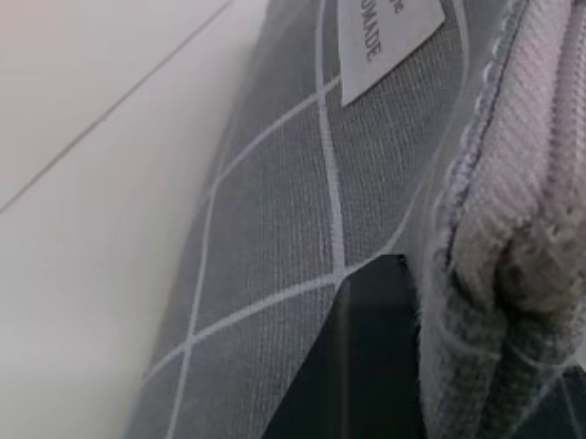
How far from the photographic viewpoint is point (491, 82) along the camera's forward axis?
7.2 centimetres

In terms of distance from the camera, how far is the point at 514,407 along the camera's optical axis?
2.43 inches

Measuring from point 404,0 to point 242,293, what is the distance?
6.2cm

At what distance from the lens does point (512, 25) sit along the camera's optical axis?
78 millimetres

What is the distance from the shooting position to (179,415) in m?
0.13

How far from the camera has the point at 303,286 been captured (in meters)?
0.12

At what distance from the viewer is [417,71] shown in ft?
0.42

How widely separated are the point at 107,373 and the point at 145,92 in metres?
0.13

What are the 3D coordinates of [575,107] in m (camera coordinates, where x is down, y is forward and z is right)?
(-0.010, 0.067, 0.026)

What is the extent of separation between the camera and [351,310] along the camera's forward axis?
7.3cm

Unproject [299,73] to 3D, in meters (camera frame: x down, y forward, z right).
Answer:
(-0.031, 0.160, 0.002)

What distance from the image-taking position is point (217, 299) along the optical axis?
14.4 centimetres

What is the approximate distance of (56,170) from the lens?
0.25 metres

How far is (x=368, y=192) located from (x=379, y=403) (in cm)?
6.5

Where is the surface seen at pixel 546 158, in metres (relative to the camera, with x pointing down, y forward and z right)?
(-0.005, 0.062, 0.021)
